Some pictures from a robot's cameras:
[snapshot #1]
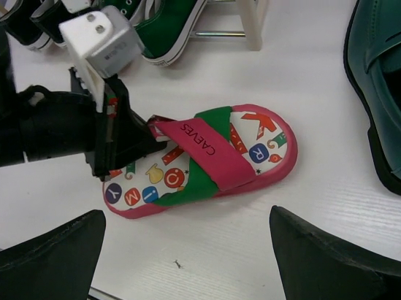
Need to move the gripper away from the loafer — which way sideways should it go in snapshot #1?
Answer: Left.
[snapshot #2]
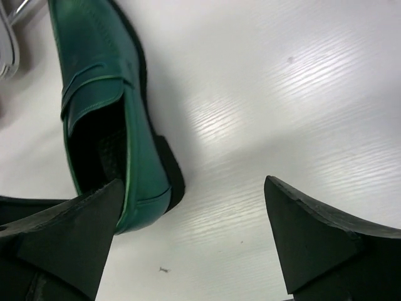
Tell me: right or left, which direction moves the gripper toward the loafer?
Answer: Left.
